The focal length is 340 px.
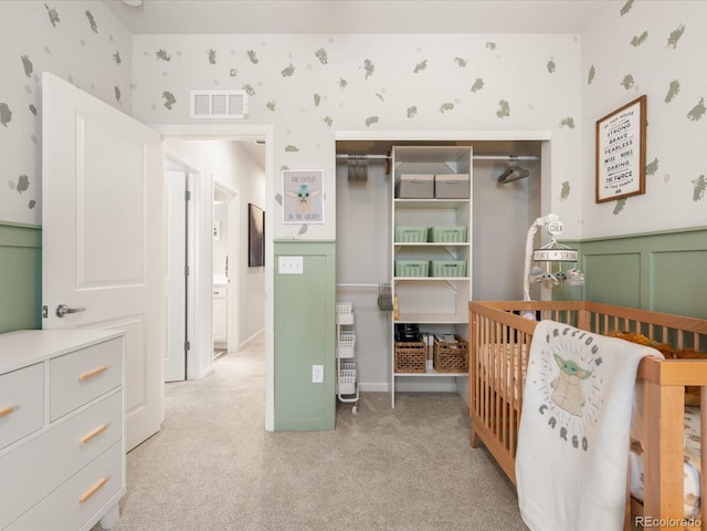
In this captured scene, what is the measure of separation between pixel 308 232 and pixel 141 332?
117 cm

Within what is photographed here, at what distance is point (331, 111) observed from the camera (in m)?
2.20

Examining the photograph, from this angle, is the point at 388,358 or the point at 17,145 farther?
the point at 388,358

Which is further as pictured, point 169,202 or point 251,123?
point 169,202

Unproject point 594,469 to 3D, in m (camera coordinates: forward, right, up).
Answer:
(0.91, 0.65, -0.55)

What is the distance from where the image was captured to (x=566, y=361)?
1.09m

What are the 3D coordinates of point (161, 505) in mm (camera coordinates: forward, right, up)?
(1522, -860, -1073)

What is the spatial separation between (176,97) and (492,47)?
207 cm

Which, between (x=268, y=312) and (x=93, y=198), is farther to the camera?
(x=268, y=312)

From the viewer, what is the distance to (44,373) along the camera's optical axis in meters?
1.05

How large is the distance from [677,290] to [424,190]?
1468 millimetres

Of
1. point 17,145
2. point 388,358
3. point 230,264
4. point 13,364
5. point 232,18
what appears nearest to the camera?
point 13,364

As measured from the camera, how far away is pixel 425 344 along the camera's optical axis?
2641 mm

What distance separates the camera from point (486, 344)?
1847 mm

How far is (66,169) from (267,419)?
1742 mm

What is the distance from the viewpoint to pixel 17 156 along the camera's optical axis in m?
1.48

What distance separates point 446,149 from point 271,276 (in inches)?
60.6

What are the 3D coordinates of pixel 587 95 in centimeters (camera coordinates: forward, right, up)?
(213, 146, 106)

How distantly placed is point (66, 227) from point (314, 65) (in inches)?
65.6

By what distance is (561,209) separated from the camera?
221 cm

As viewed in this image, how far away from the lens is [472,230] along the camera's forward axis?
2654mm

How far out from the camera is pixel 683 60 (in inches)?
59.9

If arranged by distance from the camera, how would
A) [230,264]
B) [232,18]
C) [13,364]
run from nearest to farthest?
[13,364] → [232,18] → [230,264]
